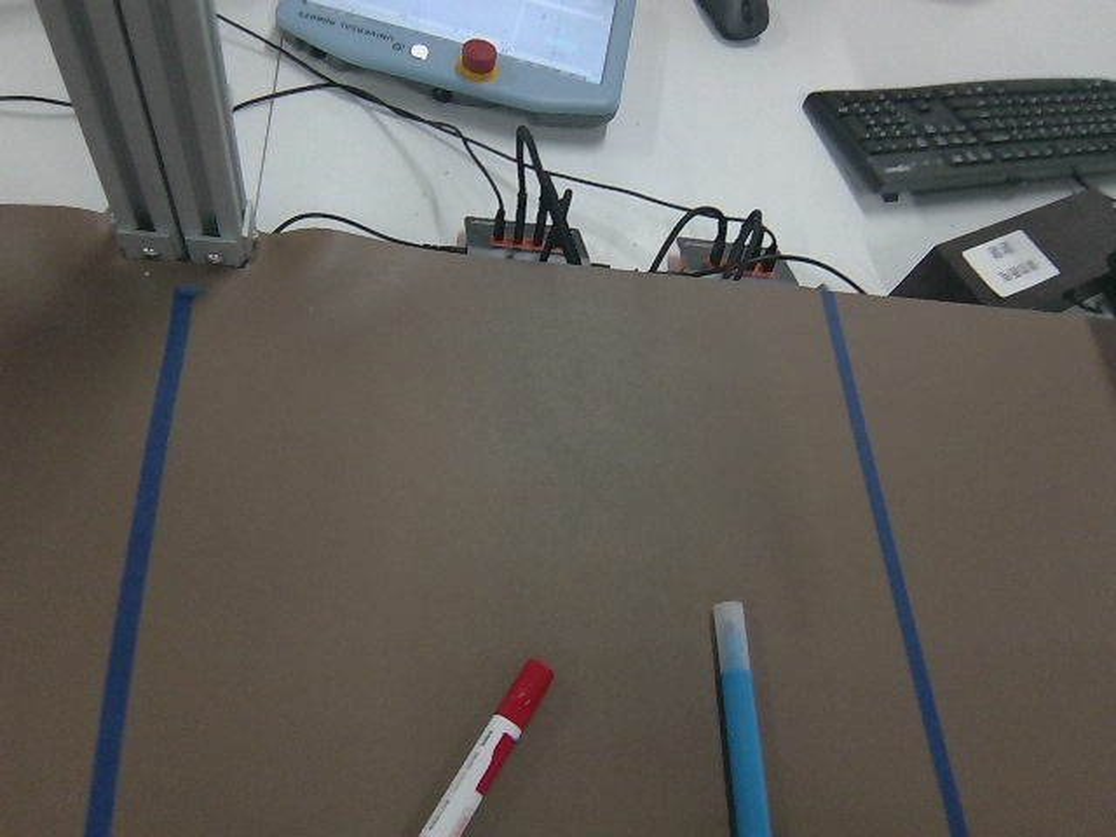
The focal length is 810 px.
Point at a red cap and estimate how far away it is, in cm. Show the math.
Position in the image: (520, 701)
Edge pixels: (510, 719), (544, 664)
Size in pixels = √((544 - 510)² + (719 - 664)²) = 65 px
True size ≈ 2.9 cm
Depth = focal length · true size / size in pixels = 810 · 2.9 / 65 = 36.1 cm
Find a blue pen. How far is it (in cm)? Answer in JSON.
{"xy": [738, 696], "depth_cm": 39.8}
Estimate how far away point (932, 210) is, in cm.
78.0
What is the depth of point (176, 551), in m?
0.383
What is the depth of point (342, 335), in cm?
45.7
